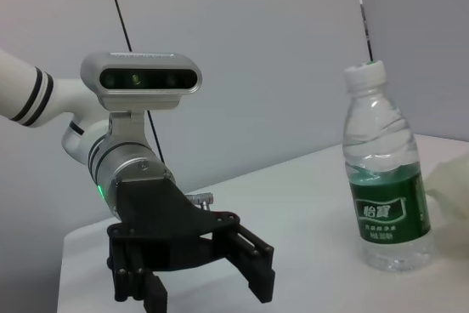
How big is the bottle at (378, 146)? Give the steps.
Physical size ≈ 17.7 cm
Edges: (362, 64), (403, 270)
Apparent size = √((403 - 362)² + (270 - 64)²) = 210 px
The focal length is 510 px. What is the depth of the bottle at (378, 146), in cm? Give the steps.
Depth = focal length · physical size / apparent size = 510 · 17.7 / 210 = 43.0 cm
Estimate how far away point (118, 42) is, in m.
0.831
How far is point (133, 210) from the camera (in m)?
0.364
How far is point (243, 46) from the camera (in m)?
0.867
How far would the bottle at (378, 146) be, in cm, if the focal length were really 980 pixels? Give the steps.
Depth = focal length · physical size / apparent size = 980 · 17.7 / 210 = 82.6 cm
